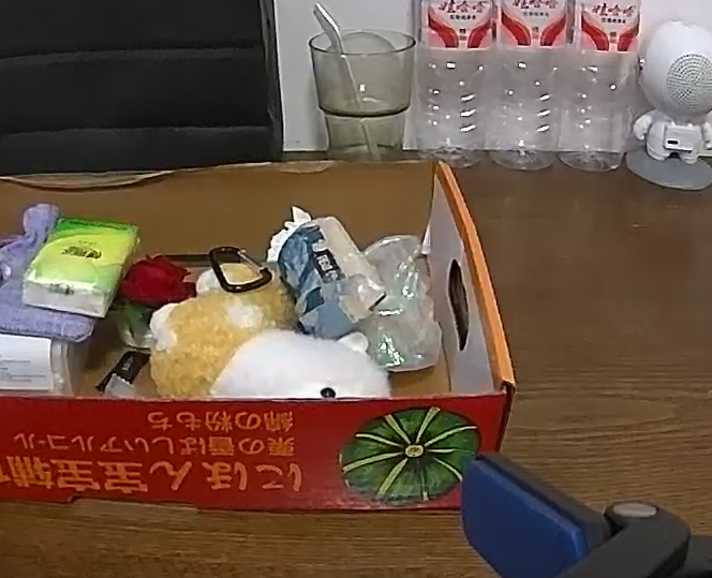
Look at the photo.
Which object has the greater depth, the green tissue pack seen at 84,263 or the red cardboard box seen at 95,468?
the green tissue pack
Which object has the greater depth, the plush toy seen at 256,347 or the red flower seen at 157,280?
the red flower
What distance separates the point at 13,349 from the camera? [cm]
approx. 38.1 cm
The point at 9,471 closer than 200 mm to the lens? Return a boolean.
false
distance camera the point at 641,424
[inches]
approx. 15.8 in
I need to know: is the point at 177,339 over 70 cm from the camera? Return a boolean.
false
